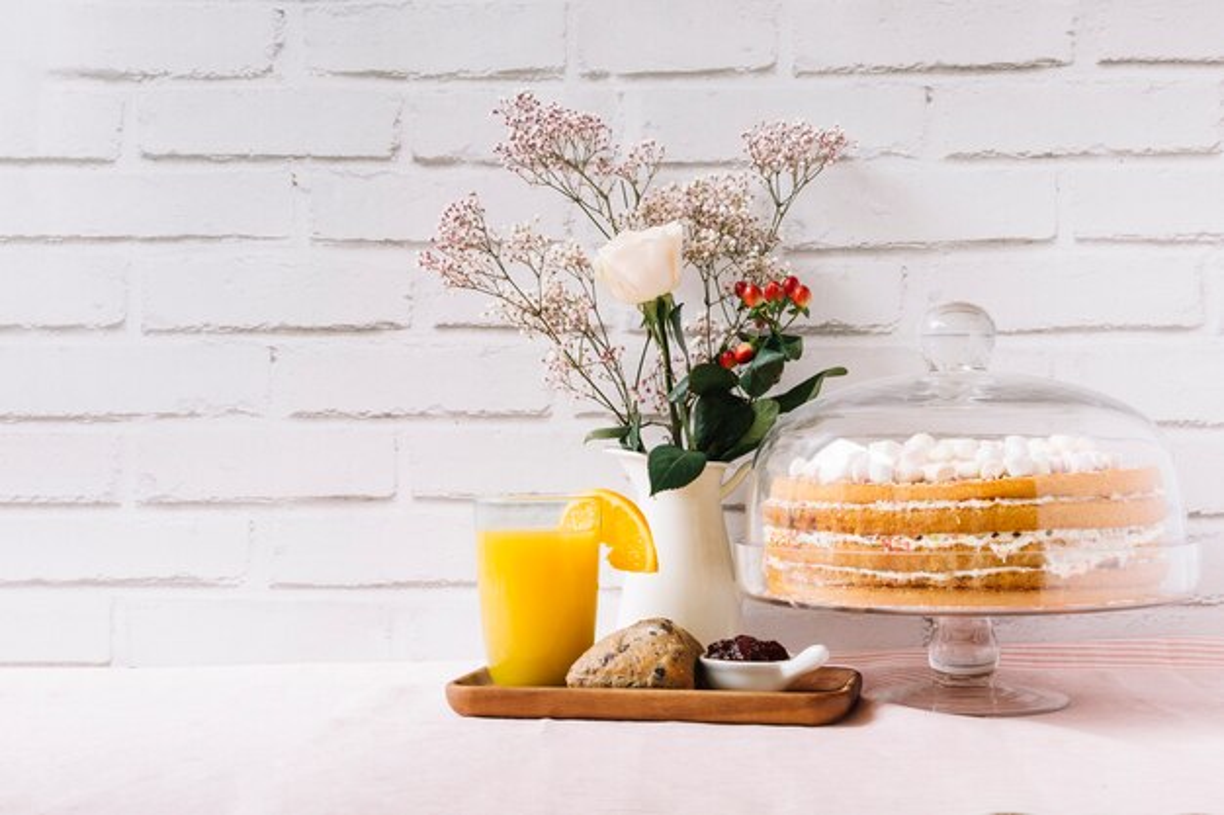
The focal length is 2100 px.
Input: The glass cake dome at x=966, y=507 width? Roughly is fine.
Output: 0.3 m
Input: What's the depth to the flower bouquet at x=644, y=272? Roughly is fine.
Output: 1.4 m
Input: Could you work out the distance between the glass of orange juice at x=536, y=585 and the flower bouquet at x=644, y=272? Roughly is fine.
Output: 0.2 m
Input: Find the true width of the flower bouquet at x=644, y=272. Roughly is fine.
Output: 0.3 m
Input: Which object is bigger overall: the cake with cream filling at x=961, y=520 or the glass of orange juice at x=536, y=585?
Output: The cake with cream filling
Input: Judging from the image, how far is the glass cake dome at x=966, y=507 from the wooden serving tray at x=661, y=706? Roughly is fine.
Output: 0.2 m
